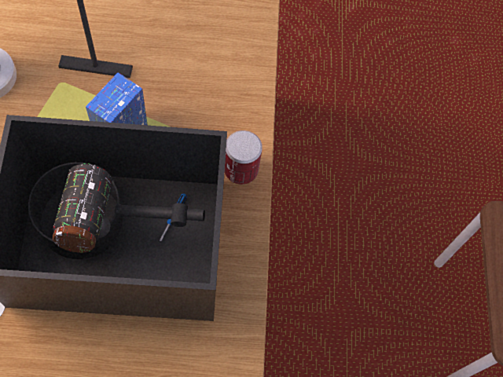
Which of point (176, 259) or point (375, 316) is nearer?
point (176, 259)

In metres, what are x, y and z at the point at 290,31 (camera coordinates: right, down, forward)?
(0.144, -0.579, 2.687)

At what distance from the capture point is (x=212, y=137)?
1.335m

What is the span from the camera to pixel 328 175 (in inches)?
96.78

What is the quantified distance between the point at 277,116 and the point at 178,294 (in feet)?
4.534

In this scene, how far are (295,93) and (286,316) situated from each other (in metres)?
0.808

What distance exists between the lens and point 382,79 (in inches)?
103.42

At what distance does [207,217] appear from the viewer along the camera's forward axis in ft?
4.894

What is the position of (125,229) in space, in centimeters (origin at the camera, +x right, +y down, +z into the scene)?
(-25.5, 8.3, 147.0)

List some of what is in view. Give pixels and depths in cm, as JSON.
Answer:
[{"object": "jar", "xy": [82, 208], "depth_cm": 125.6}, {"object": "cylinder", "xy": [179, 214], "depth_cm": 135.1}]

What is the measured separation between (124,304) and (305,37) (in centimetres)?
161.7

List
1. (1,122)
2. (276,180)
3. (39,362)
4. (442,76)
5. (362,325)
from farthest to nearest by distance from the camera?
(442,76)
(276,180)
(362,325)
(1,122)
(39,362)

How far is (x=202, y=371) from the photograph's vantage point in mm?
1370

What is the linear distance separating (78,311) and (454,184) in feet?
4.950

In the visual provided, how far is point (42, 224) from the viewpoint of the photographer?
1460mm

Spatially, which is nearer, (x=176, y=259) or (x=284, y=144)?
(x=176, y=259)

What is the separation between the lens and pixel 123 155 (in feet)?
4.658

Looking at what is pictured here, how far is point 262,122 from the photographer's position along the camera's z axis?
159.4 cm
